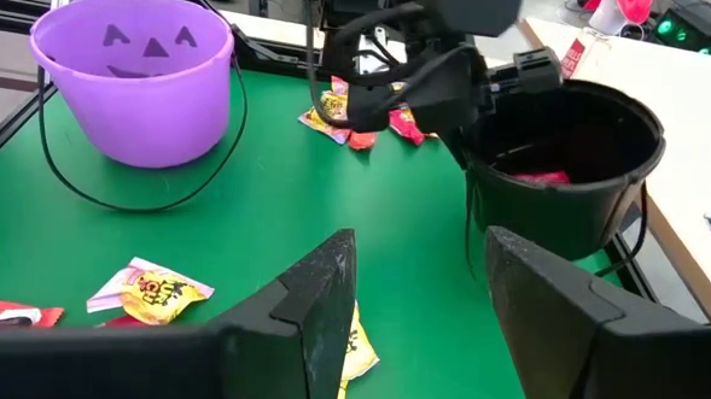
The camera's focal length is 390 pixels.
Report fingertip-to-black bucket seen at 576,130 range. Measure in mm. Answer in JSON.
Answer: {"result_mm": 344}
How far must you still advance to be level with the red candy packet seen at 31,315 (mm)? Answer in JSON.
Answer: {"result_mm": 146}
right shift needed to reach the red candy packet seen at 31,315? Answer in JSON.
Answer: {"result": false}
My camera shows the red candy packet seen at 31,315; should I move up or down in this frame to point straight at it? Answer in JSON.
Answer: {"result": "down"}
